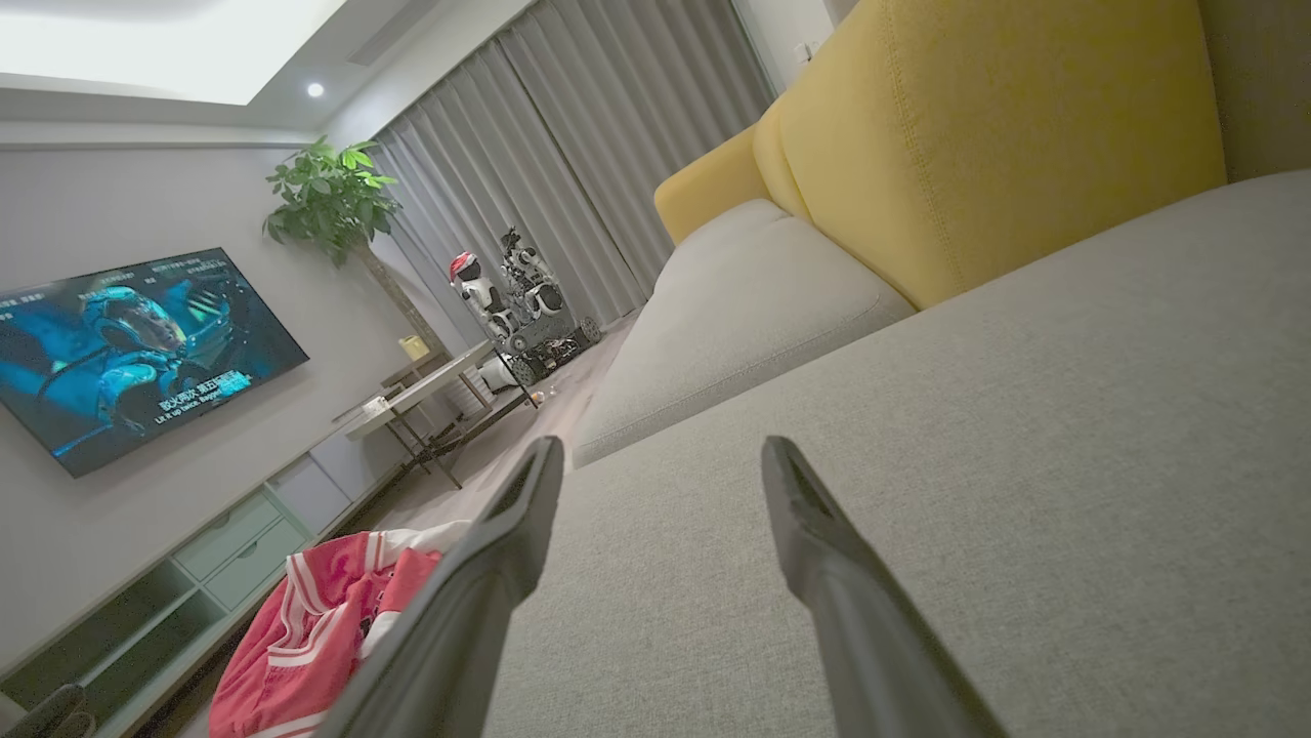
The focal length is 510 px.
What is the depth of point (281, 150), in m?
3.246
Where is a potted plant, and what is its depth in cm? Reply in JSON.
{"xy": [329, 196], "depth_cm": 300.4}
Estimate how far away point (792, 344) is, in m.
0.688
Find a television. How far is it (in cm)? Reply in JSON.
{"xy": [134, 350], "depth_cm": 203.1}
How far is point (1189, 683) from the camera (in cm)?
15.6
